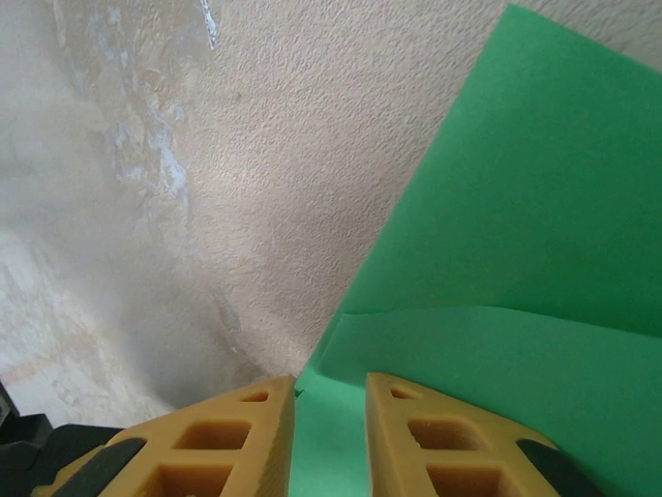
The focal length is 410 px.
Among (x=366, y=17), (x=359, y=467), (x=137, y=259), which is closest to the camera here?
(x=366, y=17)

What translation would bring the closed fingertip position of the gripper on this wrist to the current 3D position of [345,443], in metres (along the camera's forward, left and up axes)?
(0.006, -0.004, -0.015)

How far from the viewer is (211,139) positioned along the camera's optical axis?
0.100 m

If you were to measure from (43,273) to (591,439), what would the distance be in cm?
25.4

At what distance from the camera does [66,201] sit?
169 mm

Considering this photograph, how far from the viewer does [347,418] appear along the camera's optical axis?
3.83 inches

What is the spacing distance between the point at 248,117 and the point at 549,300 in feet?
0.228

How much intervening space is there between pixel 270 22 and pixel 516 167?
0.176ft

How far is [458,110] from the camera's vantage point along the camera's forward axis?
0.062 m

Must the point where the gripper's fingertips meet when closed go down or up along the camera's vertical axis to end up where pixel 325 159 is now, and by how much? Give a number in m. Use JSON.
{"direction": "up", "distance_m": 0.051}

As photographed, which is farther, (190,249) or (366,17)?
(190,249)

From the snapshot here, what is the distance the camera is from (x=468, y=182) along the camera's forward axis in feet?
0.207

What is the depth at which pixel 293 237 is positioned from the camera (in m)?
0.095

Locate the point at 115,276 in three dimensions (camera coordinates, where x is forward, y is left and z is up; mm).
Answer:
(164, 86, -12)

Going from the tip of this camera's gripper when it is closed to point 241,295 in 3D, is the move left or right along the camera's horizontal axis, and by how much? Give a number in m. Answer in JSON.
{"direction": "left", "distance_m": 0.025}

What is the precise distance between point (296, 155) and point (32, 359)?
0.337m

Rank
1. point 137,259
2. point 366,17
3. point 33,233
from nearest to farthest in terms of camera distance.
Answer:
point 366,17
point 137,259
point 33,233

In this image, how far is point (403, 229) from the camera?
7.2cm

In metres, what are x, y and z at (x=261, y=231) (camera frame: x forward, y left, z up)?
(0.101, 0.017, 0.004)

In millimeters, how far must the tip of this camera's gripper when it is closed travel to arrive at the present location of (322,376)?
5

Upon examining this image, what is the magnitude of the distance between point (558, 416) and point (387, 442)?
0.027 metres

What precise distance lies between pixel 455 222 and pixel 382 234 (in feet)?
0.048

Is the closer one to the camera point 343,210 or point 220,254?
point 343,210

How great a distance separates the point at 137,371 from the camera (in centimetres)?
18.5

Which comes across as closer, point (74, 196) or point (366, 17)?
point (366, 17)

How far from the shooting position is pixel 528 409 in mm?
66

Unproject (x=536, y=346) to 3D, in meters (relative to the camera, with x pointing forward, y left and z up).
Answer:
(0.064, -0.033, -0.016)
